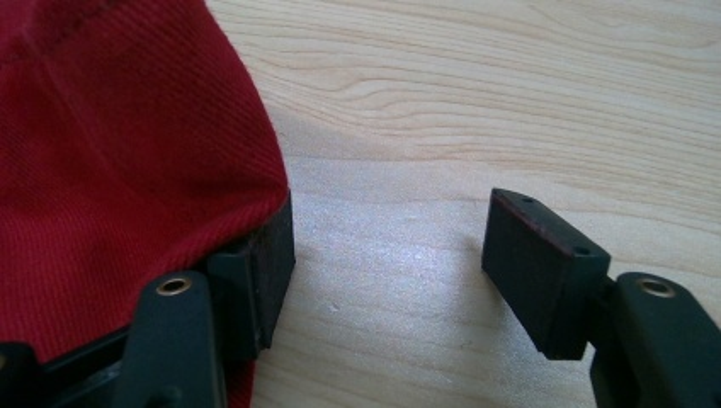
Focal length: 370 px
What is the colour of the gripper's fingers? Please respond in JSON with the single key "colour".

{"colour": "black"}

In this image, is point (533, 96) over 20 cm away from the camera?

No

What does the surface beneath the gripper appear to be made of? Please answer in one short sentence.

The surface appears to be made of light wood or a wood-effect material.

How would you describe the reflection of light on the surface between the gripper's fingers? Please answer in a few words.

A soft, pale glare.

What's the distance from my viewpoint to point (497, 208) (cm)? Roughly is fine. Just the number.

9

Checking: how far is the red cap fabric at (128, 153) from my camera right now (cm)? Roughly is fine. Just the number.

9

